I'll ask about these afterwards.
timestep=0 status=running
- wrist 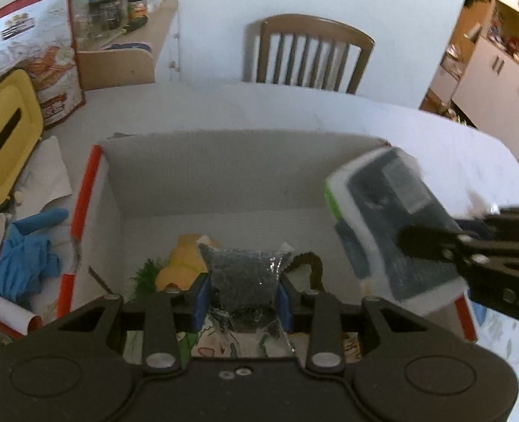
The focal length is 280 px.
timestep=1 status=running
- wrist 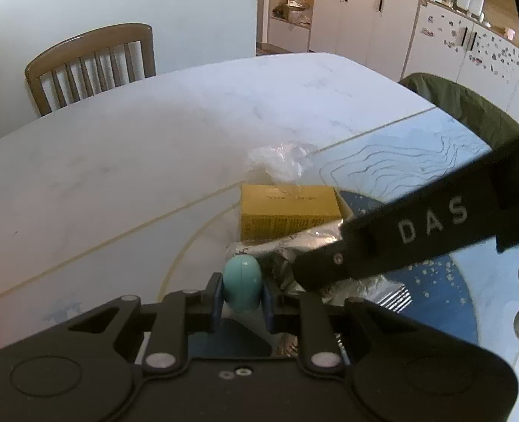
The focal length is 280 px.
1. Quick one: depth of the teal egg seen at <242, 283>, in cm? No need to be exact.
12
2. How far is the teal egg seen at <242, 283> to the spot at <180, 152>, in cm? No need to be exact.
24
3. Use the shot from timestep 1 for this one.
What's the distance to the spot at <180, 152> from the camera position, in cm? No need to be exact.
32
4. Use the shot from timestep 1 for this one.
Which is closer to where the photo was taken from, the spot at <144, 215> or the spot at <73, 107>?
spot at <144, 215>
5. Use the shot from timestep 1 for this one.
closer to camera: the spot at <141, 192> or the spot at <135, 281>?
spot at <135, 281>
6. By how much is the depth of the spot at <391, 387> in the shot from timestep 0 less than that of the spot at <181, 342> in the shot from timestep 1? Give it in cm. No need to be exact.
2
